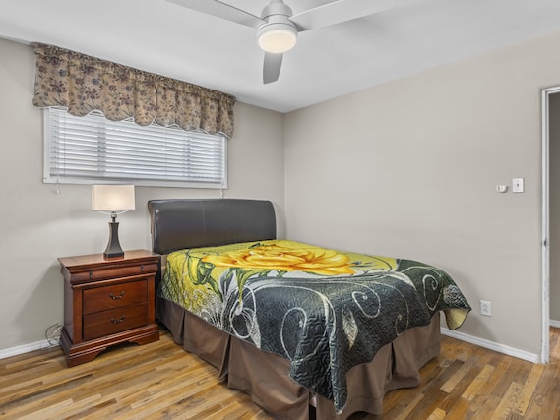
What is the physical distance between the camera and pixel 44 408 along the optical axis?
180 centimetres

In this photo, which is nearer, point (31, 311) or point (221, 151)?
point (31, 311)

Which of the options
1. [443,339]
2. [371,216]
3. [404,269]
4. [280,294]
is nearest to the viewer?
[280,294]

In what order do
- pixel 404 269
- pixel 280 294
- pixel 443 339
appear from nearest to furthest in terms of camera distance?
pixel 280 294
pixel 404 269
pixel 443 339

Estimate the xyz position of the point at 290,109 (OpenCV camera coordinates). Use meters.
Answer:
(0.14, -1.40, 4.31)

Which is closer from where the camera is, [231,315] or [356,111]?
[231,315]

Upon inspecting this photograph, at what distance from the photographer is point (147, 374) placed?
7.23 feet

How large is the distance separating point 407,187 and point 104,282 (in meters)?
2.93

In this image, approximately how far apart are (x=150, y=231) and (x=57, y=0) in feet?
6.55

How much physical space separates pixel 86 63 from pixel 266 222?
2.51 meters

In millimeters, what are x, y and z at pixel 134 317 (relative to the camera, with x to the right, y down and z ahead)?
(-1252, 920, 2595)

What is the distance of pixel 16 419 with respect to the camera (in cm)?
170

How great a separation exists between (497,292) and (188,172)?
126 inches

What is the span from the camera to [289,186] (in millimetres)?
4456

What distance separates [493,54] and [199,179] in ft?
10.00

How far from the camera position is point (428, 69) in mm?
3043

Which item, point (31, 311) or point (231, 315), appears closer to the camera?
point (231, 315)

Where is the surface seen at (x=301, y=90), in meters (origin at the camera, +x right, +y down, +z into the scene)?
(0.24, -1.37, 3.53)

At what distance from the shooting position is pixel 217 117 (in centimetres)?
363

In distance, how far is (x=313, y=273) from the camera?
2.13m

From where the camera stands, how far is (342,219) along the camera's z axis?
12.4ft

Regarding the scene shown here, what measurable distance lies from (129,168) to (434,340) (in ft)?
10.3

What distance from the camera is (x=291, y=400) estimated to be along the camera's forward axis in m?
1.66
